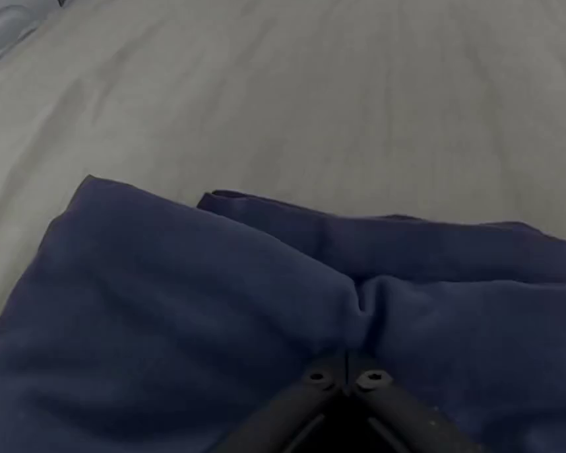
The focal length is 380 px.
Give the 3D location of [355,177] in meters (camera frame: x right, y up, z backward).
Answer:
(0.033, 0.022, -0.171)

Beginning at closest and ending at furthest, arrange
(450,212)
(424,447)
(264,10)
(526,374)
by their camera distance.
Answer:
(424,447) → (526,374) → (450,212) → (264,10)

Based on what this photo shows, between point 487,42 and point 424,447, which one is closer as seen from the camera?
point 424,447

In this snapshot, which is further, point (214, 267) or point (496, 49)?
point (496, 49)

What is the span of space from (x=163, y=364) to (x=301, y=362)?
44 millimetres

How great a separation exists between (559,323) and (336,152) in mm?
130

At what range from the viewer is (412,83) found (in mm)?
207

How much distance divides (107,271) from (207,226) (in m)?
0.04

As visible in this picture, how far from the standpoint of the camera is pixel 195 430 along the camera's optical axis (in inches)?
4.16

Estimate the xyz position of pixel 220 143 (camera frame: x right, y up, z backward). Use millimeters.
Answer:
(-37, 47, -213)

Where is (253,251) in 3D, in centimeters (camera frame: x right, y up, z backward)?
(-1.0, -0.8, -12.1)

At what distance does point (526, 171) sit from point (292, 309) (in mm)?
125

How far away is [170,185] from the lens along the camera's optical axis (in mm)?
202

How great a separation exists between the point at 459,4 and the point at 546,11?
0.08 metres

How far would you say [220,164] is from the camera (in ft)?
0.66

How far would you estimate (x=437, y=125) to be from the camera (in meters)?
0.18

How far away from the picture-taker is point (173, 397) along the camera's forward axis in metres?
0.11

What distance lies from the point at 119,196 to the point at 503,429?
0.500ft

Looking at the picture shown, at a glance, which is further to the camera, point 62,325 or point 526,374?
point 62,325

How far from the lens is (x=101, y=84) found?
324 millimetres

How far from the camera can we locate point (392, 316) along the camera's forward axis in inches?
4.20

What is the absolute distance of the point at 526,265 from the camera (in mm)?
108

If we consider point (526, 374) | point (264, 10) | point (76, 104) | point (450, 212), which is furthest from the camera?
point (264, 10)
